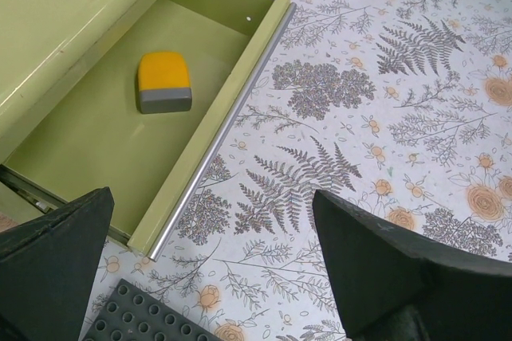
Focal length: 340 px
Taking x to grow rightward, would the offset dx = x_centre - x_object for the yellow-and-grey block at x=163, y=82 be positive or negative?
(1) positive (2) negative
(1)
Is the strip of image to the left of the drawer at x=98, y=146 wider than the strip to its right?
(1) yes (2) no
(2)
